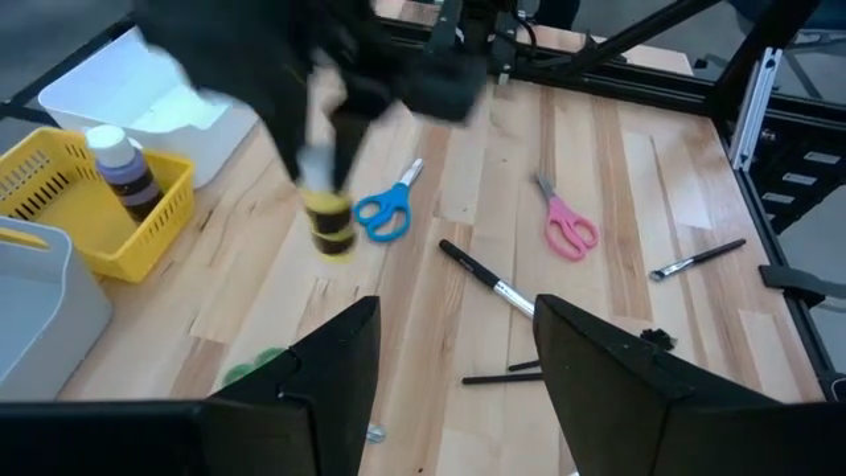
Query: What distance along the pointing axis separates the jaws from the dark label at (122, 172)?
Result: ~240 mm
Query: Which way should I jog the tool to line it up with the dark label at (122, 172), left or right?
Result: left
